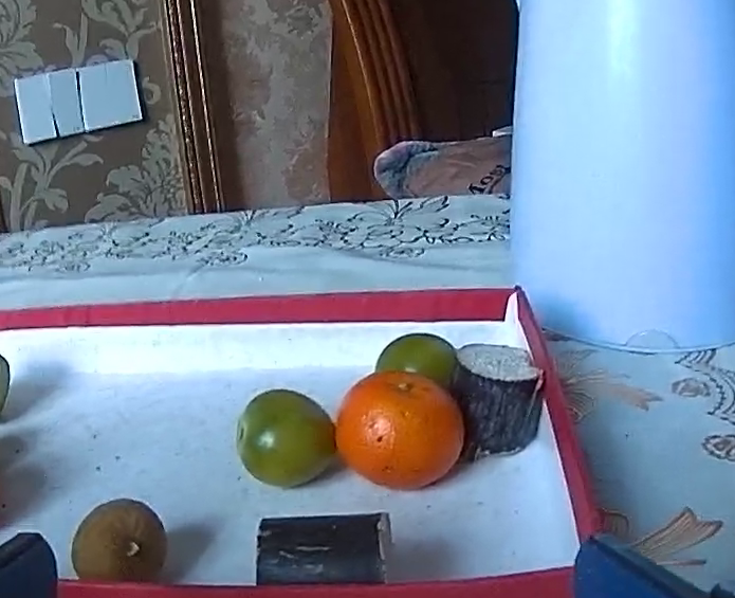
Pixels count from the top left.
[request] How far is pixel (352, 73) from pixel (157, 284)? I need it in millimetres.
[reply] 802 mm
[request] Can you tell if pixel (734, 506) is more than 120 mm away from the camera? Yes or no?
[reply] Yes
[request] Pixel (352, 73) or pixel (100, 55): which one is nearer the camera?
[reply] Pixel (100, 55)
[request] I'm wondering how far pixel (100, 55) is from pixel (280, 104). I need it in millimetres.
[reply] 339 mm
